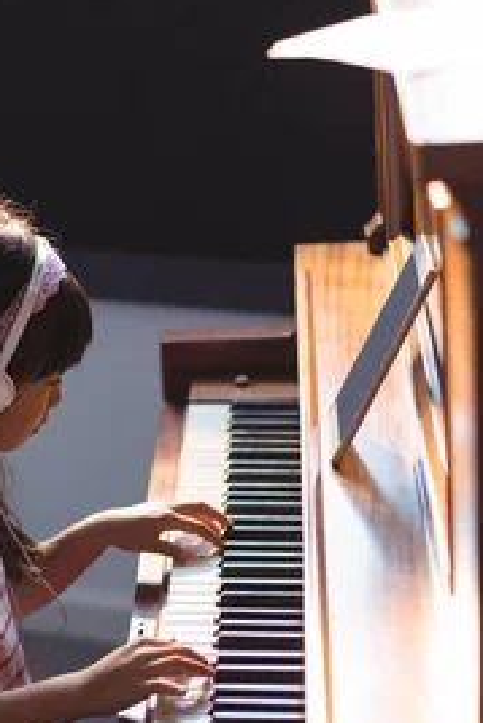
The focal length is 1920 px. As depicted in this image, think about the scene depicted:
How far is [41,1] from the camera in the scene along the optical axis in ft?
9.33

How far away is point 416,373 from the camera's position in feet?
6.12

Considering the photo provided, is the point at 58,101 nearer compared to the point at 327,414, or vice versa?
the point at 327,414

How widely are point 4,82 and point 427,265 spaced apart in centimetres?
135

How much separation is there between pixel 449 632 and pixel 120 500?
176 centimetres

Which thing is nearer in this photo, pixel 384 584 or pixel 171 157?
pixel 384 584

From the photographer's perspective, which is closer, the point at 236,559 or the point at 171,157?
the point at 236,559

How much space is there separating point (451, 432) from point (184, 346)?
3.27ft

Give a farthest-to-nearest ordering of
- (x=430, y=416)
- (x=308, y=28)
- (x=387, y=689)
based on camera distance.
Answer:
(x=308, y=28)
(x=430, y=416)
(x=387, y=689)

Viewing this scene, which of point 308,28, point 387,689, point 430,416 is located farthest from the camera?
point 308,28

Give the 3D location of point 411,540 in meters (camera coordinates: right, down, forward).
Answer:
(0.14, 0.15, 1.62)

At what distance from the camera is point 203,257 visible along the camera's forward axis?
2882mm

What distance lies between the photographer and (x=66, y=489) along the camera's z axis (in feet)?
10.4

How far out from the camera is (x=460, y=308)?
1188mm

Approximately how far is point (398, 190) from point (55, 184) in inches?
35.9

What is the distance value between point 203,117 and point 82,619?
901mm

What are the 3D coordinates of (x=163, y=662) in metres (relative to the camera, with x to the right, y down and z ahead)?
(-0.07, 0.26, 1.65)

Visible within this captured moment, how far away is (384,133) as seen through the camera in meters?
2.18

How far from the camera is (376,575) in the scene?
1572mm

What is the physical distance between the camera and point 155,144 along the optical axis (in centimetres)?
286

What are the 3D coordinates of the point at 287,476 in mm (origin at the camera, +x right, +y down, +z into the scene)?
(49, 122, 2039)

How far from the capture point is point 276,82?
2752mm

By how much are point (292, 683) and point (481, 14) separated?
2.02ft
